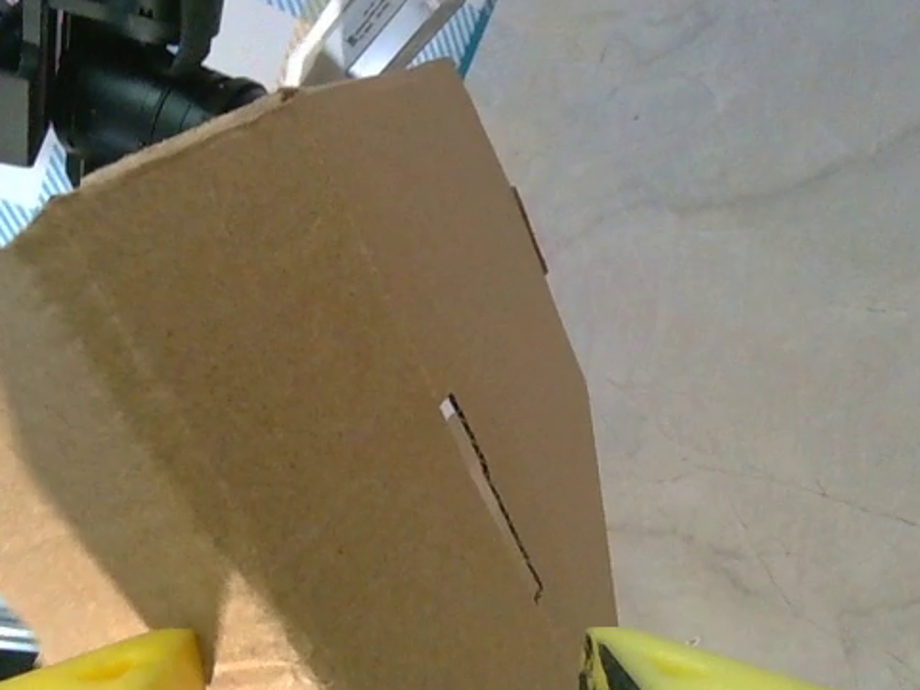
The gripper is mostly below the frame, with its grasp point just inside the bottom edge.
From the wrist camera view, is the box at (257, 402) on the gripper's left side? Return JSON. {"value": true}
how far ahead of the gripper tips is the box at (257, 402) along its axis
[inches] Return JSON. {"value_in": 0.4}
